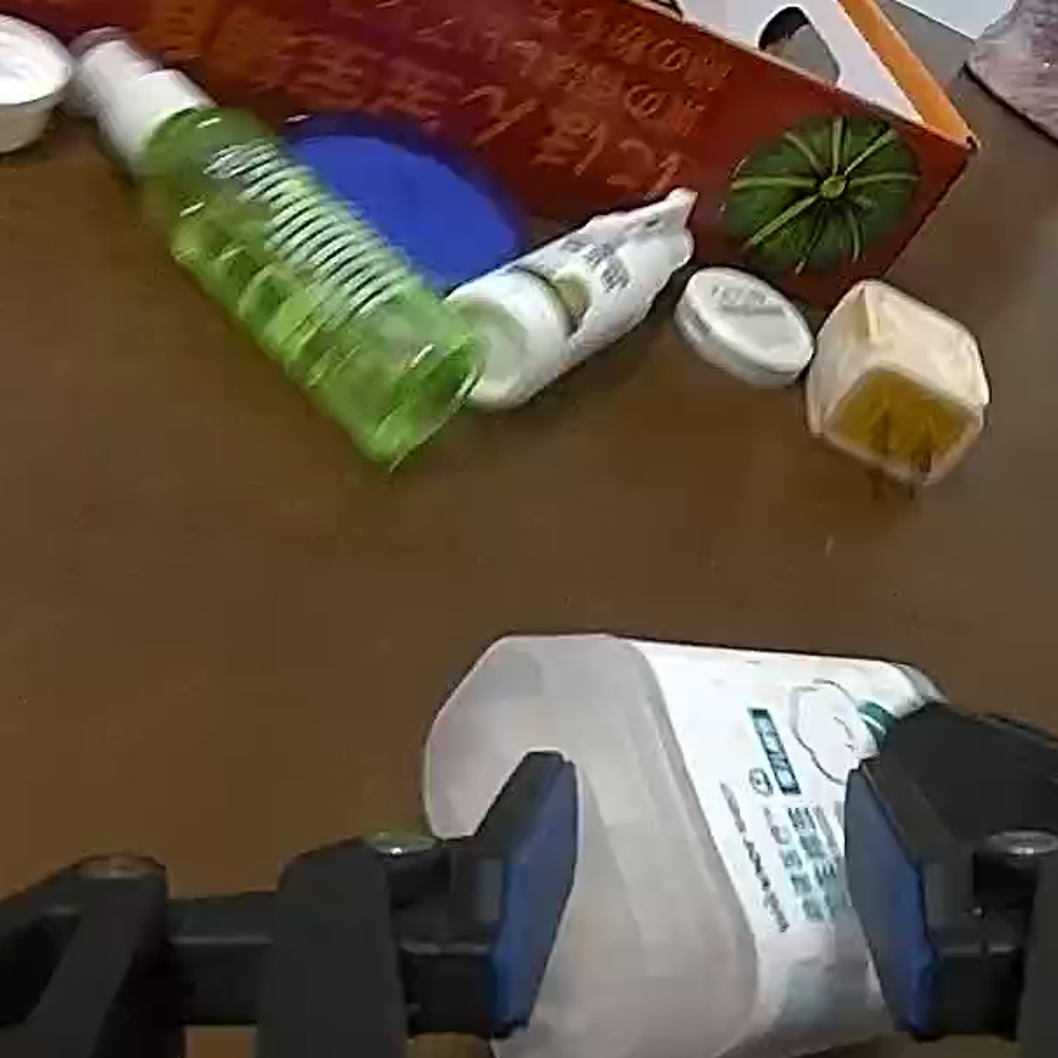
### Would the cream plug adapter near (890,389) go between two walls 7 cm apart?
yes

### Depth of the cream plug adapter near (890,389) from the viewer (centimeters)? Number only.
34.1

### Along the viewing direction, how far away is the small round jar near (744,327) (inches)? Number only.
14.1

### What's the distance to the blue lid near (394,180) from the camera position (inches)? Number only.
12.2

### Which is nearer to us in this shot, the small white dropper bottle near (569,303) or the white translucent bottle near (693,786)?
white translucent bottle

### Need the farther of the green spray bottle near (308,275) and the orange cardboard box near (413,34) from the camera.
orange cardboard box

